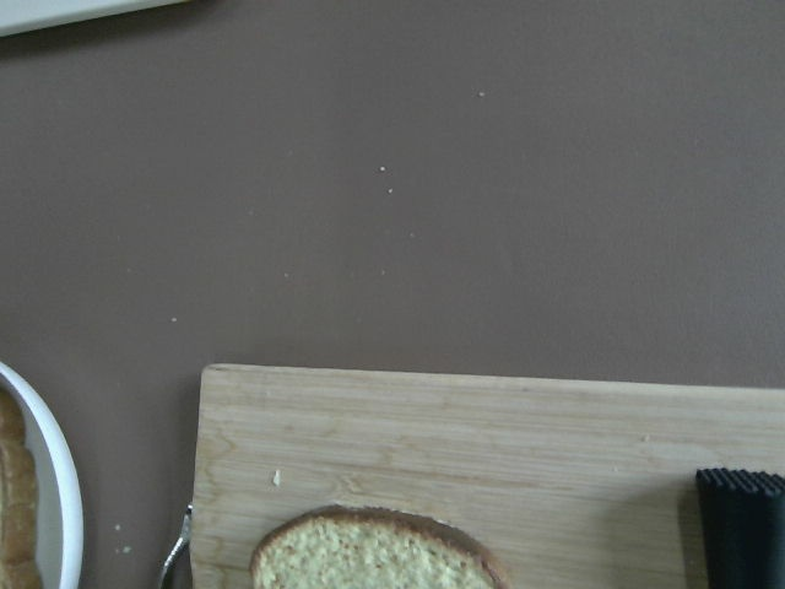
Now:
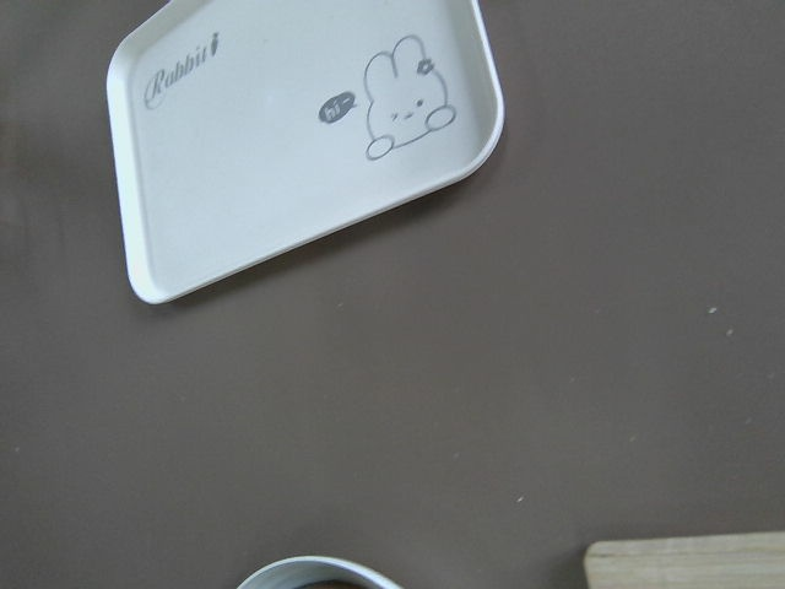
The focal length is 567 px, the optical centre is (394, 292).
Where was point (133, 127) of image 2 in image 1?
out of view
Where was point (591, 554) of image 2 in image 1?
[210, 367]
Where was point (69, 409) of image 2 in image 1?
out of view
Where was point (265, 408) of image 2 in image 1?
out of view
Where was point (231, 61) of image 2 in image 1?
out of view
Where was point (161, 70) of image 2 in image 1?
out of view
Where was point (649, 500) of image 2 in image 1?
[280, 332]
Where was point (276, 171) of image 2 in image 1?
out of view
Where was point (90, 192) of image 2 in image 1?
out of view
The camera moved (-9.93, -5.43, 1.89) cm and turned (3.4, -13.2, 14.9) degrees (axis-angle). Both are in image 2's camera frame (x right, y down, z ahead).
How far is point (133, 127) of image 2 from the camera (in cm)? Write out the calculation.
Same point in image 1: out of view, so can't triangulate
Depth ≈ 47.4 cm
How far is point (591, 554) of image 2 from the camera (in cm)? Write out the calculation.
Same point in image 1: (210, 367)
Lens distortion: small
Without the rotation = (210, 367) rotated by (-3.4, 13.2, -14.9) degrees = (373, 424)
Parallax in x = 373 - 591 = -218 px
Pixels from centre = 373 - 394 = -21 px
Depth = (focal length × move right - pixels from centre × move ahead) / parallax = (567 × (-9.93) - (-21) × 1.89) / (-218) = (-5630.31 - (-39.69)) / (-218) = -5590.62 / (-218) = 25.6 cm
